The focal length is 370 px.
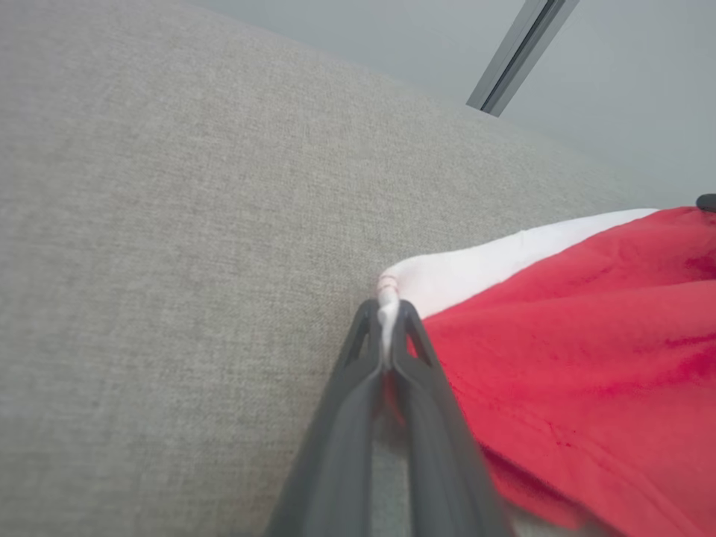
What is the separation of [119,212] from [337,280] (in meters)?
0.071

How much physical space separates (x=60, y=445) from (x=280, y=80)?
0.631 ft

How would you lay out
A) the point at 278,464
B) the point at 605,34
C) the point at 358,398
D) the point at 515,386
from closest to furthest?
the point at 358,398, the point at 278,464, the point at 515,386, the point at 605,34

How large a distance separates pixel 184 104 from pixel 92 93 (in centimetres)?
3.3

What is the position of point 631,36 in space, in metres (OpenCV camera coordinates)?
(0.413, -0.353, 0.505)

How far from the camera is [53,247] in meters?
0.108

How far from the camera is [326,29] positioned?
20.66 inches

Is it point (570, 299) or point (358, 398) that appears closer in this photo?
point (358, 398)

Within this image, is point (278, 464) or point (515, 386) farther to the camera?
point (515, 386)

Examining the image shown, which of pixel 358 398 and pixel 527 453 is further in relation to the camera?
pixel 527 453

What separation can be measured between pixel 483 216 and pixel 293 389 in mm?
128

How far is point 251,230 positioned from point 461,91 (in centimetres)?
57.1

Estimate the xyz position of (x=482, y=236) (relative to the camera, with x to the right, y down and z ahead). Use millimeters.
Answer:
(60, -15, 172)

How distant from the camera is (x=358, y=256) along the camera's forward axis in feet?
0.458

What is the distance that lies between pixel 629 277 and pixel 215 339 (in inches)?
7.17

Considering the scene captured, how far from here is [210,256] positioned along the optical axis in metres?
0.121

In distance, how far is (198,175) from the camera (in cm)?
13.9

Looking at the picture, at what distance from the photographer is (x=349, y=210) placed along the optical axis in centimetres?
15.3

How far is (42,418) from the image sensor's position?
8.5cm

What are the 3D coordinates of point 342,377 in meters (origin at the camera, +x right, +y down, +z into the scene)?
(-0.003, 0.022, 0.076)

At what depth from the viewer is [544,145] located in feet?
0.988

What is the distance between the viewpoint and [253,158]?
0.155 meters

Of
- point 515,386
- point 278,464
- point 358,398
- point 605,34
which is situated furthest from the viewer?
point 605,34
